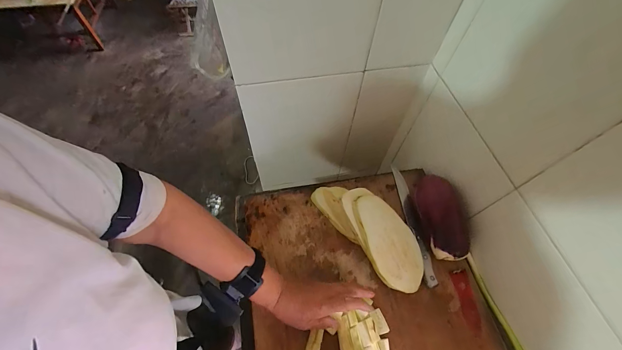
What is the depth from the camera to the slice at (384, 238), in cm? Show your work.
Edges: (364, 195), (413, 293)
True span across the view ~ 18.8 cm
Span in the image = sqrt((413 - 364)**2 + (293 - 195)**2) = 110 px
Focal length ~ 260 px
Depth = focal length * true span / span in the image = 260 * 18.8 / 110 = 44.4 cm
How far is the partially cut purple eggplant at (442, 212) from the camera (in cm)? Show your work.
Edges: (428, 174), (458, 260)
True span across the view ~ 16.9 cm
Span in the image = sqrt((458 - 428)**2 + (260 - 174)**2) = 91 px
Depth = focal length * true span / span in the image = 260 * 16.9 / 91 = 48.3 cm
